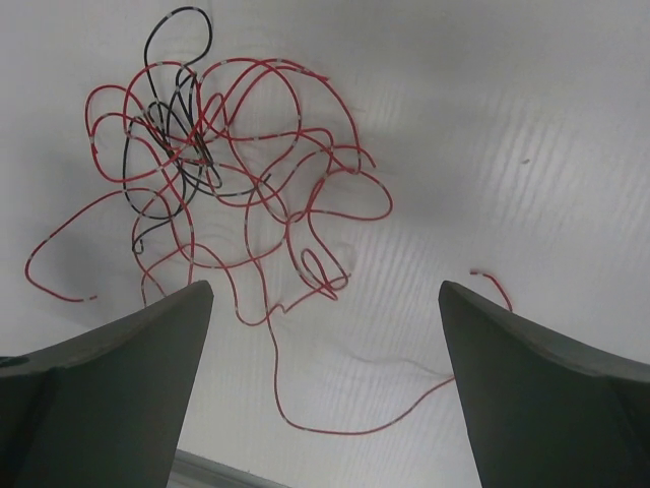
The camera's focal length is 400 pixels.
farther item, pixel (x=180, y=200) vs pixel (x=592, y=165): Pixel (x=180, y=200).
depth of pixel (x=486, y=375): 11 centimetres.
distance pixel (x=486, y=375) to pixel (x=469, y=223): 11 centimetres.
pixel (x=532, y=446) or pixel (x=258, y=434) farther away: Pixel (x=258, y=434).
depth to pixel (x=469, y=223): 21 centimetres.
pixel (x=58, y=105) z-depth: 24 centimetres.
